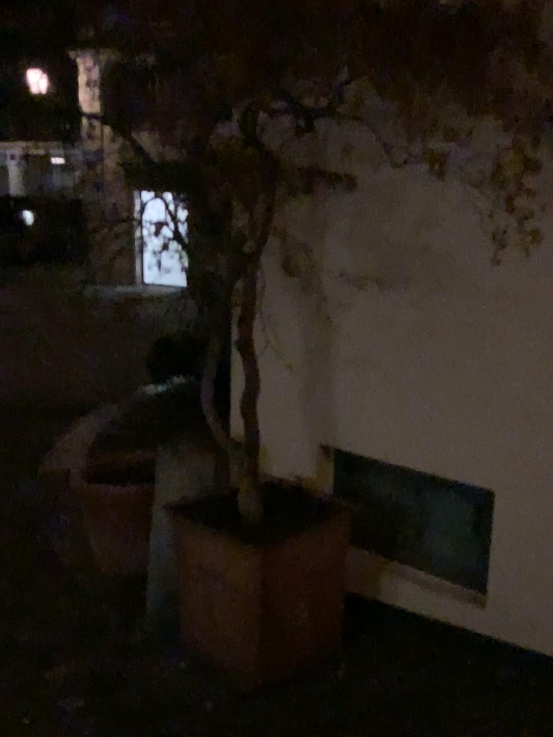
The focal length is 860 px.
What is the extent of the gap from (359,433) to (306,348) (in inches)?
14.9

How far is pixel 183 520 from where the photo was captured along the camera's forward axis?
289cm

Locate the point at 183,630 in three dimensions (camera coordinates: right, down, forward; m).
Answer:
(-0.33, 0.94, 3.09)

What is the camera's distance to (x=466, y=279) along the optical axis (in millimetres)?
2816

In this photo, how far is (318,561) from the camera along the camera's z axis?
2.87 meters

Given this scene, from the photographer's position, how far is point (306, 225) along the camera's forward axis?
314 cm

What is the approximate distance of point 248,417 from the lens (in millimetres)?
3290

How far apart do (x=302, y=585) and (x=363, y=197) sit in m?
1.35

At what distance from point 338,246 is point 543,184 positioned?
2.64ft

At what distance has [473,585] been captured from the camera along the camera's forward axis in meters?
2.99

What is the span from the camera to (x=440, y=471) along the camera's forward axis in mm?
2959

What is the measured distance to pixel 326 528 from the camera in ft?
9.44

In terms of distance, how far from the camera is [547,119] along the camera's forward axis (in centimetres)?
249

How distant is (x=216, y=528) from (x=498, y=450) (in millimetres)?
960

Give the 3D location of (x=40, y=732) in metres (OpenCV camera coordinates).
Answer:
(-0.72, 1.12, 2.64)

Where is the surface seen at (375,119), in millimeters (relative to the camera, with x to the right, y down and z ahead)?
(224, -560, 1944)
